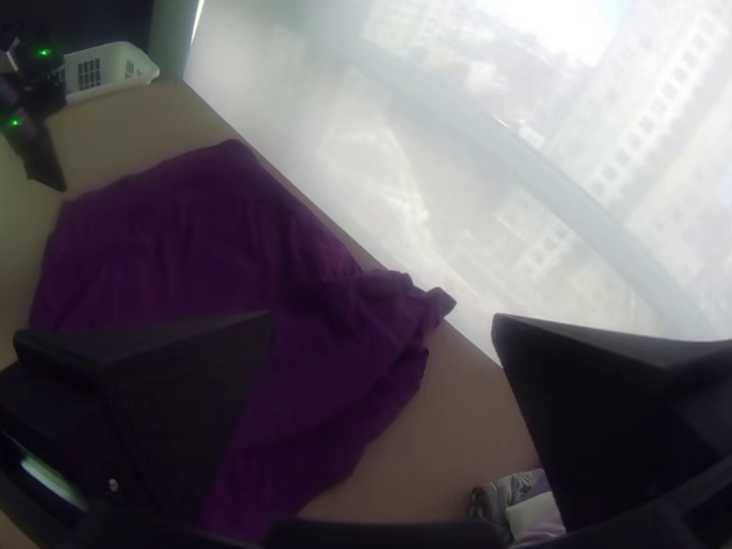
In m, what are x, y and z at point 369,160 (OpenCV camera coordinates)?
(0.007, -0.254, 0.750)

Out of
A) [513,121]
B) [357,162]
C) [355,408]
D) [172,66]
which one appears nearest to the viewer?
[355,408]

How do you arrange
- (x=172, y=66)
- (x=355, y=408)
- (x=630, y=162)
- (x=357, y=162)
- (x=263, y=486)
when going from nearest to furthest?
1. (x=263, y=486)
2. (x=355, y=408)
3. (x=630, y=162)
4. (x=357, y=162)
5. (x=172, y=66)

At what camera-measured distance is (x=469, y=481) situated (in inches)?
13.96

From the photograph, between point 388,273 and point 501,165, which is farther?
point 501,165

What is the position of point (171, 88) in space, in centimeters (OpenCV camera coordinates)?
(-45.8, -40.7, 62.8)

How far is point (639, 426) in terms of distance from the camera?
0.044 metres

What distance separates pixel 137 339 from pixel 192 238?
0.412 meters

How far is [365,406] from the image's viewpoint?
0.364m

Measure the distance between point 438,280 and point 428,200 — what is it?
0.610 ft

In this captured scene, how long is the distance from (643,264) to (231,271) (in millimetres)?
674

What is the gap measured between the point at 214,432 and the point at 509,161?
2.075 feet

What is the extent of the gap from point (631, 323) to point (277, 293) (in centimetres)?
65.5

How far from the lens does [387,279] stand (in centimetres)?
46.9

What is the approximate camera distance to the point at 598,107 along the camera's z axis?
43.0 centimetres

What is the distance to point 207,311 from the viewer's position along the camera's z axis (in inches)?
14.46

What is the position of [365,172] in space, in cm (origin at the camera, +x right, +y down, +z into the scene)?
(-0.2, -23.2, 77.2)

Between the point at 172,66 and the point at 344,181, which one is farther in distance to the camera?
the point at 172,66

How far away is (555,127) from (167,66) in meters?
1.470

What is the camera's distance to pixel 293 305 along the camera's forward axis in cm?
41.3

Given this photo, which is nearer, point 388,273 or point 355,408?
point 355,408

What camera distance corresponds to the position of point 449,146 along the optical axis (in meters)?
0.630

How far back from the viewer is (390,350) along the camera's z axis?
400mm
